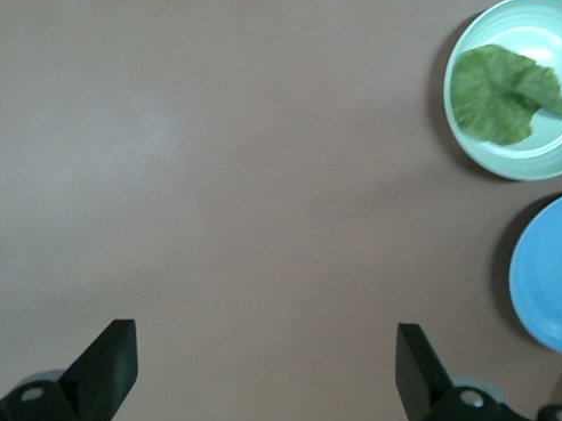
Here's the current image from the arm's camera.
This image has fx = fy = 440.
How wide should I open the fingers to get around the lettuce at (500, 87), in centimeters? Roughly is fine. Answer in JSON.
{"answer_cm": 12}
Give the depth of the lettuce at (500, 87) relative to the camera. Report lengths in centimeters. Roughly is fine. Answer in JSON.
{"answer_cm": 49}
